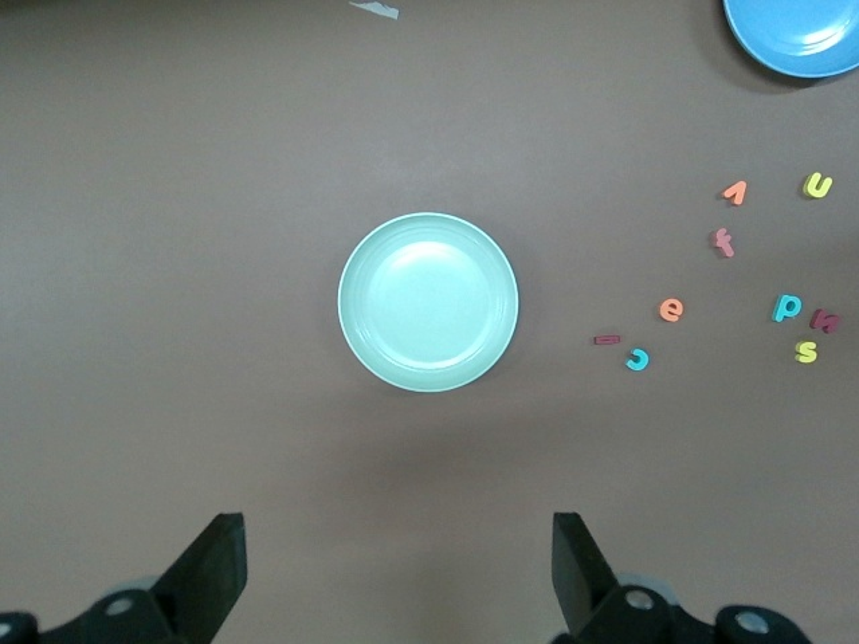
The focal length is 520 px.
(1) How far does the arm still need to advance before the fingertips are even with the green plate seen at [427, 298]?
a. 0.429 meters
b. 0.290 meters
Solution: a.
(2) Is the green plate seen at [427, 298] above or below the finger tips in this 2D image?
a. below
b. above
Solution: b.
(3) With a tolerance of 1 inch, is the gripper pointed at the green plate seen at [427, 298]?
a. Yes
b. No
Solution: b.
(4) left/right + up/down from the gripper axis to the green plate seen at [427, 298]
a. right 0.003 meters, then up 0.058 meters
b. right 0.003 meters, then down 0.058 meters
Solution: a.
